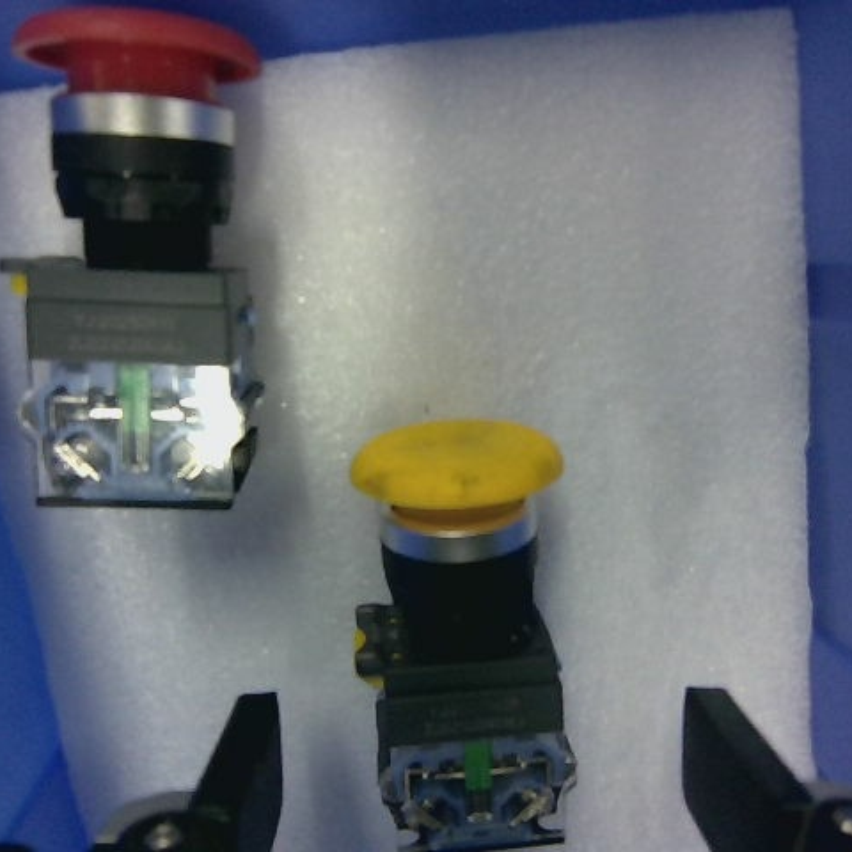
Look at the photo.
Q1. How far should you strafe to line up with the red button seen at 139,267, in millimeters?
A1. 58 mm left

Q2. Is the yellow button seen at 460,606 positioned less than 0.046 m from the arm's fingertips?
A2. yes

